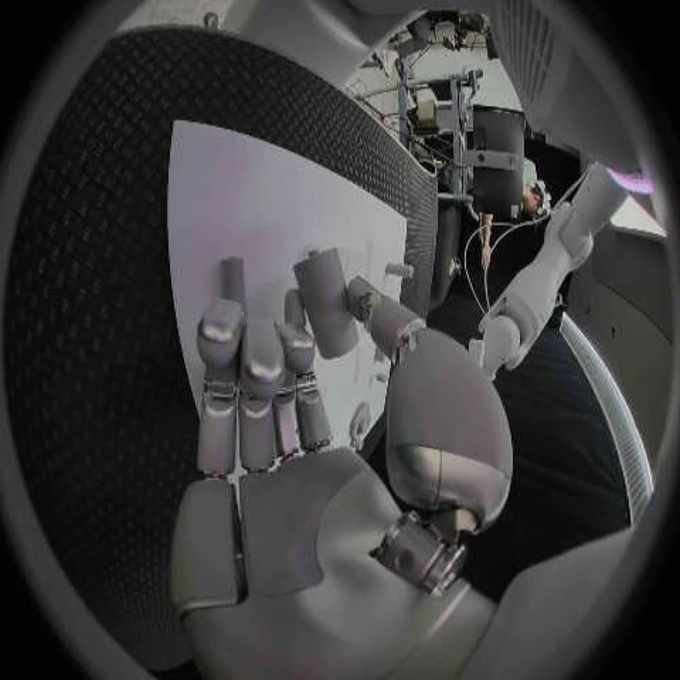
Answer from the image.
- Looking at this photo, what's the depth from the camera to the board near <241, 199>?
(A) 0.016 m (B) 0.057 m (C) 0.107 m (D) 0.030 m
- (C)
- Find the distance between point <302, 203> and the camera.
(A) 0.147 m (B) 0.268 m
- (A)
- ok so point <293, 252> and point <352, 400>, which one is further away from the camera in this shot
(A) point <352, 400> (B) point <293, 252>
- (A)
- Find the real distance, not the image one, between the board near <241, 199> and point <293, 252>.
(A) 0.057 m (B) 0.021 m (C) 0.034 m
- (A)
